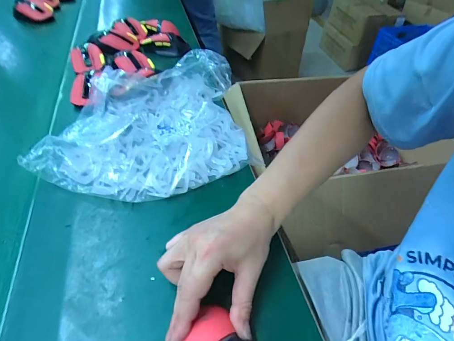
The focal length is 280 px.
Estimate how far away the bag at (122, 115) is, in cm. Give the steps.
Edges: (18, 163), (227, 111)
Physical span ≈ 36.8 cm
Span in the image = √((227 − 18)² + (163 − 111)²) = 215 px
Depth = focal length × physical span / span in the image = 280 × 36.8 / 215 = 47.9 cm
